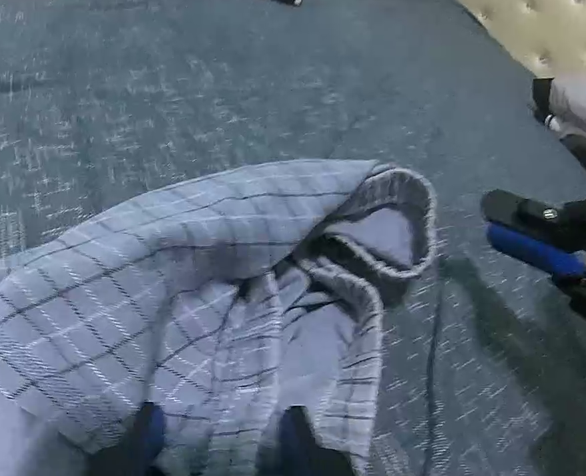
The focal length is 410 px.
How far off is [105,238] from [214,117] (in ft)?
0.50

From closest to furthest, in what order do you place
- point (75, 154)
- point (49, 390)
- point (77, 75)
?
point (49, 390), point (75, 154), point (77, 75)

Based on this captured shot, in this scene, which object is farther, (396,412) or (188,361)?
(396,412)

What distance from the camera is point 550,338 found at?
0.817 ft

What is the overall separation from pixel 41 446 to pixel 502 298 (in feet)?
0.90

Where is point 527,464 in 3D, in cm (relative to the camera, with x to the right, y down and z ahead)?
(13.3, 11.2, 17.1)

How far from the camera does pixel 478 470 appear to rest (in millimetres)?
161

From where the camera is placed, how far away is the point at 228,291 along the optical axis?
5.93 inches

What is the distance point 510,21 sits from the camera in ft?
2.70

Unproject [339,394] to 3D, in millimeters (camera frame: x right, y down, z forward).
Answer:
(19, 57, 145)

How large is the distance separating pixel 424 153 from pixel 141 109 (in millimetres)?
224

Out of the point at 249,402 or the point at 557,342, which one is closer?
the point at 249,402

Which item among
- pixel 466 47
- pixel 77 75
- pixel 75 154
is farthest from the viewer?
pixel 466 47

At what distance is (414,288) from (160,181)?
14.8 cm

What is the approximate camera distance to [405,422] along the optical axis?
0.555 ft

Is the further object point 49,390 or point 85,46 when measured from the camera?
point 85,46

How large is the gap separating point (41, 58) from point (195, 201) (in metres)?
0.22

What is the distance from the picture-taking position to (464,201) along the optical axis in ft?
1.02

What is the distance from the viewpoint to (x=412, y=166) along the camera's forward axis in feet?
1.01

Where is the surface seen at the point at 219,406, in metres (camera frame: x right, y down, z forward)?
(-0.023, 0.055, 0.125)

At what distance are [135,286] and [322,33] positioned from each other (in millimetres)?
436

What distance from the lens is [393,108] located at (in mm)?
366

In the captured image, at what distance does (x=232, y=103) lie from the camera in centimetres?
27.1
